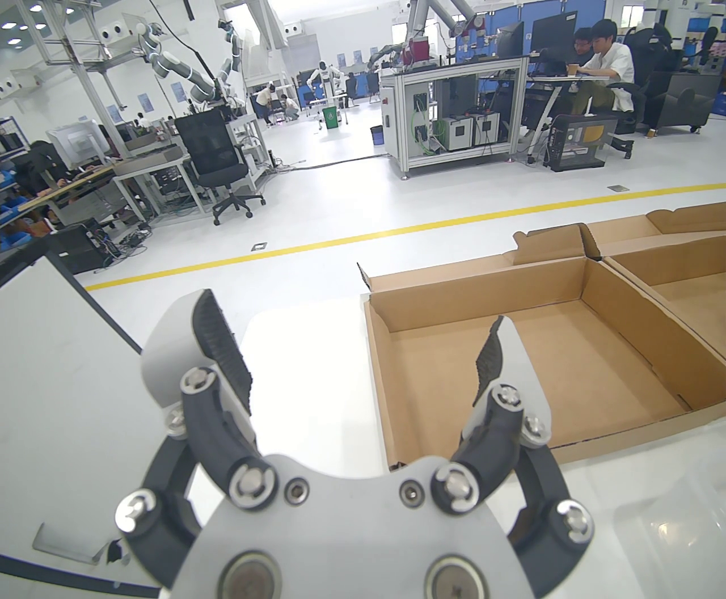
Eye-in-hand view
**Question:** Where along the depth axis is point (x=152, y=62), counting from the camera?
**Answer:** Somewhere near 2.4 m.

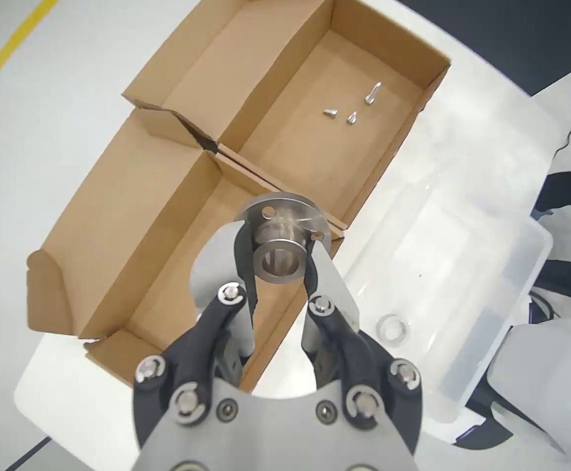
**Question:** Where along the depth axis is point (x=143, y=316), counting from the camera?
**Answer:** Somewhere near 0.3 m.

